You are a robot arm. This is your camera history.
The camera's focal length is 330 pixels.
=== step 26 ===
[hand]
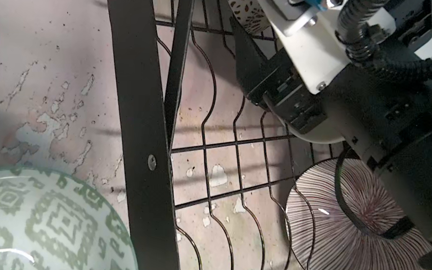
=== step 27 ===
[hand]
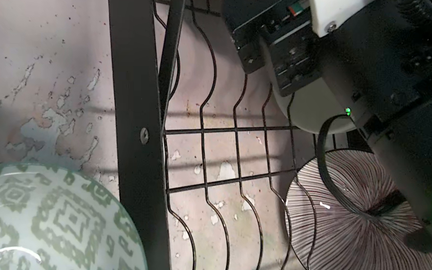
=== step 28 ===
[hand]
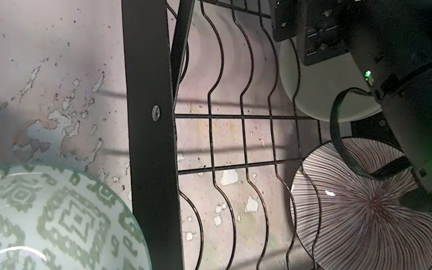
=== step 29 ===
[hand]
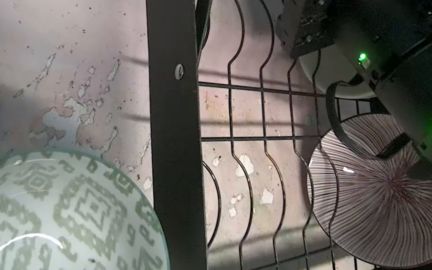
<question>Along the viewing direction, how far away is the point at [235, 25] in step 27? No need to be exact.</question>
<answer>18 centimetres</answer>
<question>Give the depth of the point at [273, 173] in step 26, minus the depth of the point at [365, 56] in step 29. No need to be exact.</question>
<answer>12 centimetres</answer>
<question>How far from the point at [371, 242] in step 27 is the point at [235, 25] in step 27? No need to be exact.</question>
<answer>23 centimetres</answer>
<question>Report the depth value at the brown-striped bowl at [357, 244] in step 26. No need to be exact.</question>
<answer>32 centimetres</answer>
